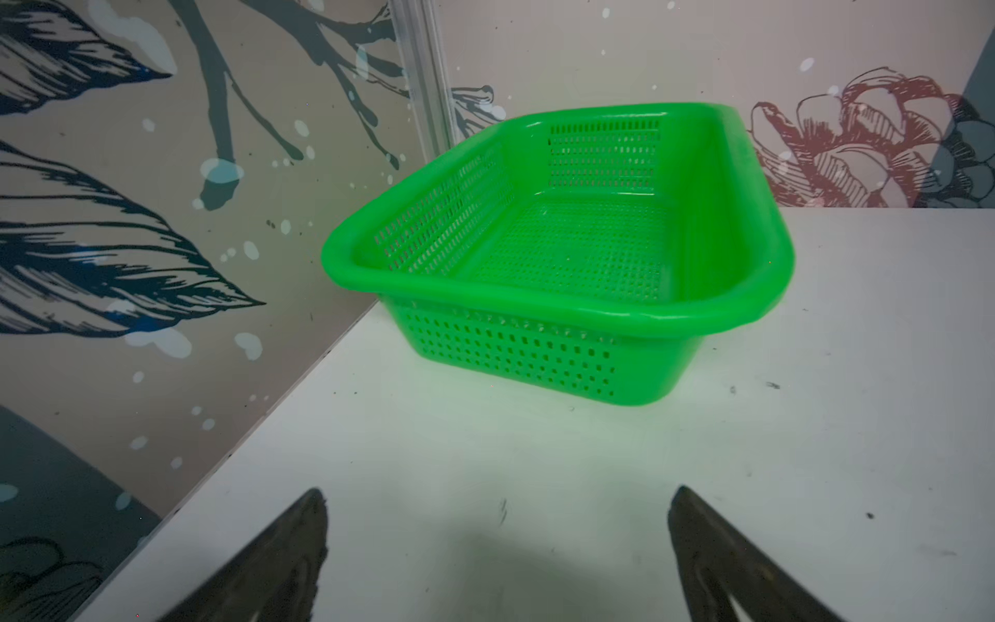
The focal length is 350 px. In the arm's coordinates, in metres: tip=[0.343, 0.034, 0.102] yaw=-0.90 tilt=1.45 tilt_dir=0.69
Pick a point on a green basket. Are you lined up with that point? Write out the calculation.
Green basket: at (538, 304)
Spot straight below the gripper: below the image
Gap right in the image: about 0.021 m
Gap up in the image: about 0.075 m
Image right, in the arm's axes = (cos(yaw), sin(yaw)) = (cos(-0.90), sin(-0.90)) = (0.622, -0.783)
Image up, in the arm's axes = (-sin(yaw), cos(yaw)) = (0.783, 0.622)
Move = gap right * image right + gap up * image up = 0.021 * (0.622, -0.783) + 0.075 * (0.783, 0.622) = (0.072, 0.030) m
Goal = tip + move = (0.343, 0.034) + (0.072, 0.030) = (0.415, 0.064) m
Length of the move = sqrt(0.072^2 + 0.030^2) = 0.078 m
Lined up (within 0.02 m)? 0.078 >= 0.02, so no
